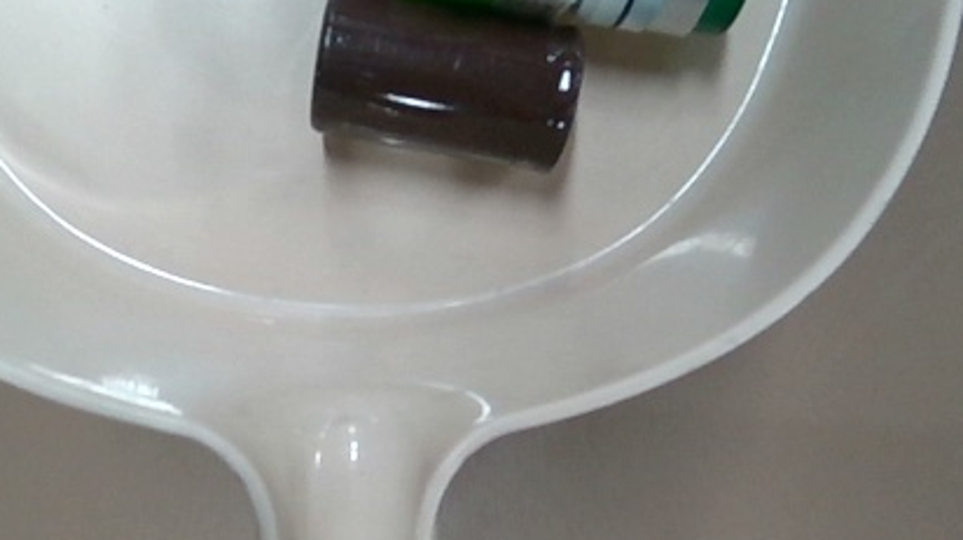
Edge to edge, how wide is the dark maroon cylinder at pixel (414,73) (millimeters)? around 26 mm
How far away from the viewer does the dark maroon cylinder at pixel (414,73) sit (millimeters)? around 170 mm
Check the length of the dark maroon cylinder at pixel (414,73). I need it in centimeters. around 4.9 cm
